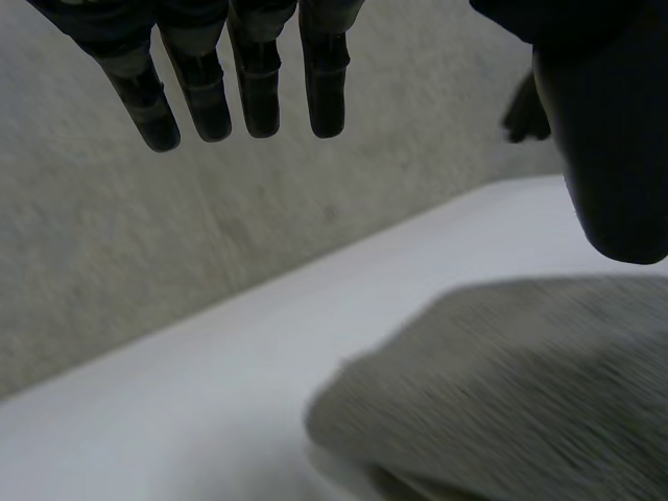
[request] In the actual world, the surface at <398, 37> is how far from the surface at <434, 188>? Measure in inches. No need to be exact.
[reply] 14 inches
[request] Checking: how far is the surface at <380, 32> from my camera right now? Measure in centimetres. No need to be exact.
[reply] 88 centimetres
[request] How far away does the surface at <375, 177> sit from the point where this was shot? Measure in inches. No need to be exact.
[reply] 37 inches
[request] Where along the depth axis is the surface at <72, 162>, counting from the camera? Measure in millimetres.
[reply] 657 millimetres
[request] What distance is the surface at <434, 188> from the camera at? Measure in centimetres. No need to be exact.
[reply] 104 centimetres
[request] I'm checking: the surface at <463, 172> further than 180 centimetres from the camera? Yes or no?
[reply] No
